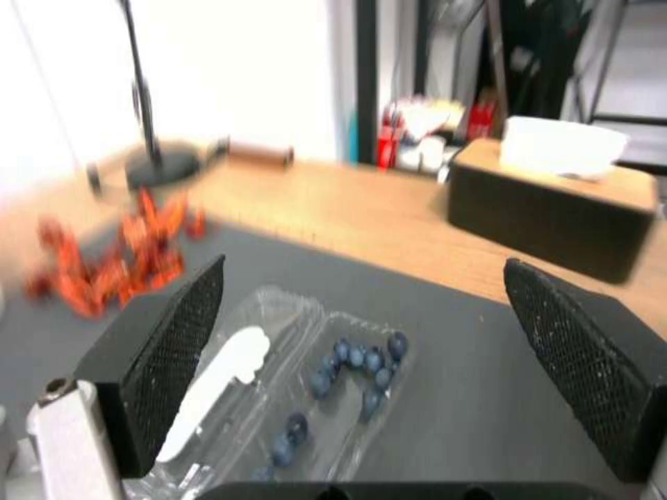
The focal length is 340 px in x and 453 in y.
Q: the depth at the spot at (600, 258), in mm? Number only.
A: 411
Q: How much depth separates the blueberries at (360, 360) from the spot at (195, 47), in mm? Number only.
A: 392
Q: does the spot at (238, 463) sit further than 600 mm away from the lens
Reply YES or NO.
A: NO
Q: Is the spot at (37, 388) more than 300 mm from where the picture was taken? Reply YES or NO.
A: YES
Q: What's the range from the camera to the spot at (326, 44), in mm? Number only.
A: 745
